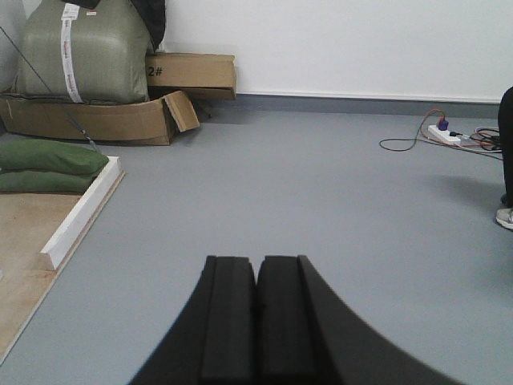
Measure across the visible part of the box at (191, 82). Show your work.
True size ~ 25.7 cm
Edges: (191, 54), (191, 98)
Size in pixels = 98 - 54 = 44 px
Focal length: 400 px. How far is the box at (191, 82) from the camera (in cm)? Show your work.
Depth = focal length * true size / size in pixels = 400 * 25.7 / 44 = 233.6 cm
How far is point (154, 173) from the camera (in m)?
1.92
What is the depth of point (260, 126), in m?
2.42
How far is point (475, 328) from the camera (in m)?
1.18
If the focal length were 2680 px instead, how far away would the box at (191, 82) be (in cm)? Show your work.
Depth = focal length * true size / size in pixels = 2680 * 25.7 / 44 = 1565.4 cm
